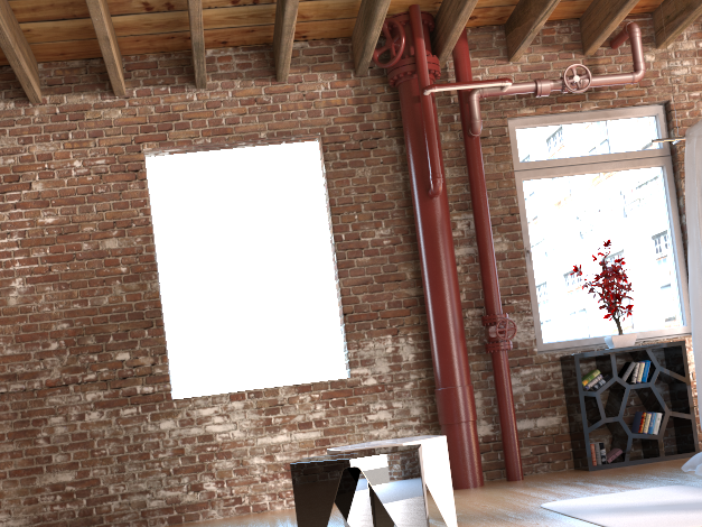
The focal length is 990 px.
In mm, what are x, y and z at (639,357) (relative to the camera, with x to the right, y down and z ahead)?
(2135, 694, 7287)

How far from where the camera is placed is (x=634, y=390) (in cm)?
739

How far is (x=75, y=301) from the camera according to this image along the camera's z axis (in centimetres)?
697

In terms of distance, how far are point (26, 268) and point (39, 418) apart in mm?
1061

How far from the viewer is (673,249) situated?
7695 millimetres

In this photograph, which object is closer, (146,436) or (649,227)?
(146,436)

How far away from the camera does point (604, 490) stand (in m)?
5.74

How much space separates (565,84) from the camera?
717 cm

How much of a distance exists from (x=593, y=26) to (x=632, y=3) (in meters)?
0.58

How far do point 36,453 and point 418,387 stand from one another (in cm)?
275

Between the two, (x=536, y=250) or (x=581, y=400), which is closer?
(x=581, y=400)

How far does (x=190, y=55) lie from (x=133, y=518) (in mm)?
3348

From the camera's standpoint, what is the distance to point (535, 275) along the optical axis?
7523mm

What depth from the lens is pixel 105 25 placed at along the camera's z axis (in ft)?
20.2

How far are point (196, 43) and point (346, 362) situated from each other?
2461mm

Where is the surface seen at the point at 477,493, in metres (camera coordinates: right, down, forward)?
(0.84, 1.52, 6.40)

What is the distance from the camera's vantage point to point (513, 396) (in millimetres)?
7059

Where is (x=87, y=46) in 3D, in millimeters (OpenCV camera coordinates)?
(-1837, -1493, 7043)

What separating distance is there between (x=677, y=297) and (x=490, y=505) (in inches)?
110

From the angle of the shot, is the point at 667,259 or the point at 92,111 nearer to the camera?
the point at 92,111

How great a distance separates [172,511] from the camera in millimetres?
6829
